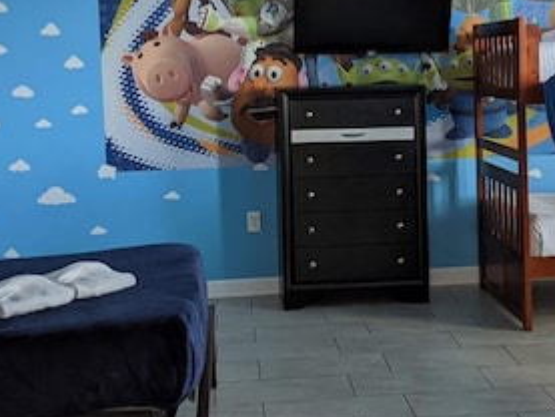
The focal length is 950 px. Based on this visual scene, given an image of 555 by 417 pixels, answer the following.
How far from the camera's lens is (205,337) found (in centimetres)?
364

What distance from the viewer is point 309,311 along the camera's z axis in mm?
5614

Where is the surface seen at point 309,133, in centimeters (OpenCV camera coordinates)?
(19, -44, 551)

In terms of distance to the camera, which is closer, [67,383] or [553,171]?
[67,383]

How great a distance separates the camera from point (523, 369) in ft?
14.6

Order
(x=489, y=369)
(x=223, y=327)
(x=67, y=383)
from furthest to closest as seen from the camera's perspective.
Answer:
(x=223, y=327) → (x=489, y=369) → (x=67, y=383)

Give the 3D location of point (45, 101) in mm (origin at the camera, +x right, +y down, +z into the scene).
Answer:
(-1398, -652, 5819)

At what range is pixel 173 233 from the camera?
597 cm

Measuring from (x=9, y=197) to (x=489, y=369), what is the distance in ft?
10.1

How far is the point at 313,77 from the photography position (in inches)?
230

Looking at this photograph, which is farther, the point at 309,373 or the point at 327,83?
the point at 327,83

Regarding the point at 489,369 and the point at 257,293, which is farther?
the point at 257,293

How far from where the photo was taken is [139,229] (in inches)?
235

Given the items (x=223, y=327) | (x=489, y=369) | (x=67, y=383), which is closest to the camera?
(x=67, y=383)

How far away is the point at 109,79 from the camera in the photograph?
5824mm

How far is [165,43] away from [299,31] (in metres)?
0.83

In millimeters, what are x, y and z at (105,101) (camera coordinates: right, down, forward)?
(-1044, -656, 5840)

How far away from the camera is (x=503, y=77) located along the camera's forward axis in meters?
5.13

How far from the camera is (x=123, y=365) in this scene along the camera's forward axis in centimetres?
313

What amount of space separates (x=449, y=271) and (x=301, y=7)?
192cm

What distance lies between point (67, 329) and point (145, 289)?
18.2 inches

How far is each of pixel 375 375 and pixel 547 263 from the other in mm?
1227

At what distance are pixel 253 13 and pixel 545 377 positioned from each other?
2770mm
